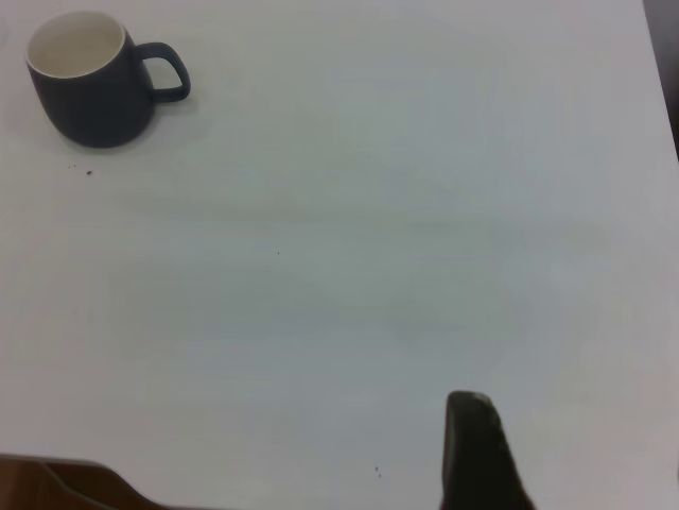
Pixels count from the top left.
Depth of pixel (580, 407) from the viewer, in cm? roughly 46.0 centimeters
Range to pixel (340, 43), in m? roughly 0.625 meters
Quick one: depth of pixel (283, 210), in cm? roughly 53.8 centimeters
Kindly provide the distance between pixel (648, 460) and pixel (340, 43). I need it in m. roughly 0.443 meters
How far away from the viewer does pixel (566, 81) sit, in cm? roughly 59.9 centimeters
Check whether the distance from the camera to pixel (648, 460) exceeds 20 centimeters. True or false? true
